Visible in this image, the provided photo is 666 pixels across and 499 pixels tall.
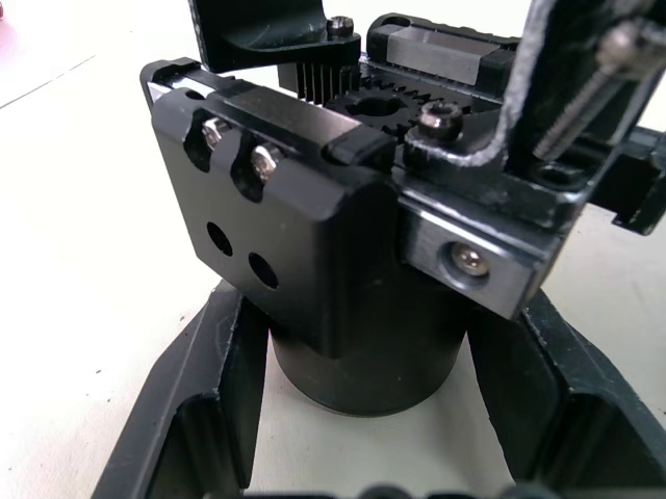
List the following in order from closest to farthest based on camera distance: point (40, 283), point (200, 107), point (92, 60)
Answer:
point (200, 107) → point (40, 283) → point (92, 60)

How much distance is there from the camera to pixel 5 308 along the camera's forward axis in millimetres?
115

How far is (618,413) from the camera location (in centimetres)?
5.4

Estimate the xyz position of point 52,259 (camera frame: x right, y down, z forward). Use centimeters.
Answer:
(-8.8, 0.3, 12.7)

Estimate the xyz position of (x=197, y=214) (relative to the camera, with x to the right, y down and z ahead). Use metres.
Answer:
(-0.020, -0.005, 0.061)

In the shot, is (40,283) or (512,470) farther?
(40,283)

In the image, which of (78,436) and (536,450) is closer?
(536,450)

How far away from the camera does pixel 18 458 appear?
3.40 inches

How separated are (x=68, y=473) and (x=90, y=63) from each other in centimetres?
25.6

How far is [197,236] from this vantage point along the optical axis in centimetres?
6.4

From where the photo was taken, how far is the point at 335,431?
0.290ft

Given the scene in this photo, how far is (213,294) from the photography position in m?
0.072

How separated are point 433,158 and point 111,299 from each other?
0.331 feet

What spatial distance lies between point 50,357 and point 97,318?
1.4 cm

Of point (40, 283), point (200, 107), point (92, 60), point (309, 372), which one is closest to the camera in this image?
point (200, 107)

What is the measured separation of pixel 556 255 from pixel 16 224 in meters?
0.165

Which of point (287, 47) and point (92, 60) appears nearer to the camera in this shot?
point (287, 47)

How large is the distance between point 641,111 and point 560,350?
3.5cm

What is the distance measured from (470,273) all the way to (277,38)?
5.0 cm

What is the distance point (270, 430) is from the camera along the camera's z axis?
0.089 metres

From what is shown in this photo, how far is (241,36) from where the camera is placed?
66 mm

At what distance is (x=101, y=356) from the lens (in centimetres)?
10.2

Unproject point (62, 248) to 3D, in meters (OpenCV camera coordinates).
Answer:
(-0.087, 0.000, 0.130)
